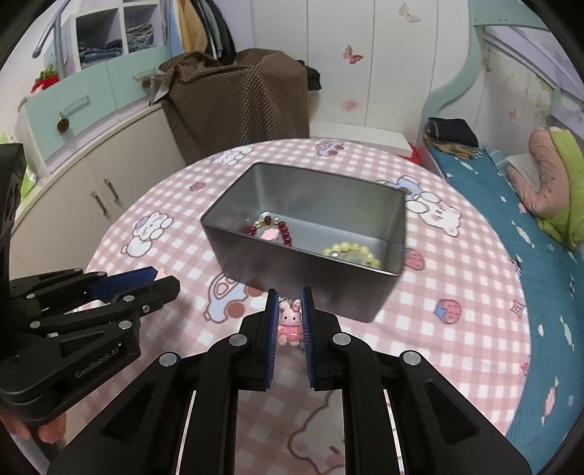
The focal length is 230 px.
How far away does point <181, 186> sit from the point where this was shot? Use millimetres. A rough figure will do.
321 millimeters.

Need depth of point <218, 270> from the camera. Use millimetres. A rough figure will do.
211 millimeters.

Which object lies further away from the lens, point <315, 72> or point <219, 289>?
Point <315, 72>.

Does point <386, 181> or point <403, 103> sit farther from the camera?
Point <403, 103>.

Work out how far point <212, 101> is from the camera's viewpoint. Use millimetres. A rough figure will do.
707 millimeters.

